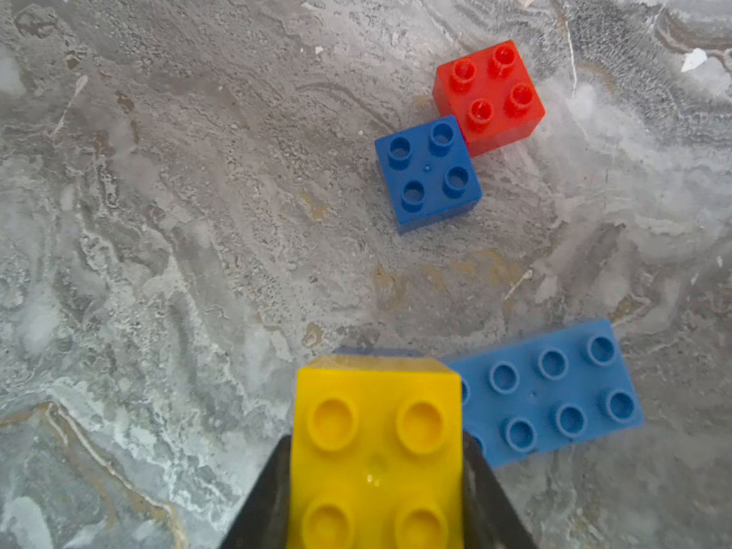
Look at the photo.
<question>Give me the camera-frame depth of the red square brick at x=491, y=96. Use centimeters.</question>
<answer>That's 16.1 cm.</answer>
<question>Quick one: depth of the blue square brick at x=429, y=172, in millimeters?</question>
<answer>Maybe 156 mm.</answer>
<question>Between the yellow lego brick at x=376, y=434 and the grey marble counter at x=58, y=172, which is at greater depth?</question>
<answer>The grey marble counter is further away.</answer>
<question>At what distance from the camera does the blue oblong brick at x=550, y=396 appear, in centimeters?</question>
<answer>Approximately 13.9 cm.</answer>
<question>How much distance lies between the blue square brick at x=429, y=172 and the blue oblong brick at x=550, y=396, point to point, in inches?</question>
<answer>~3.2 in</answer>
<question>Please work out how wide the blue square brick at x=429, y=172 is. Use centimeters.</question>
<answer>Approximately 3.2 cm.</answer>
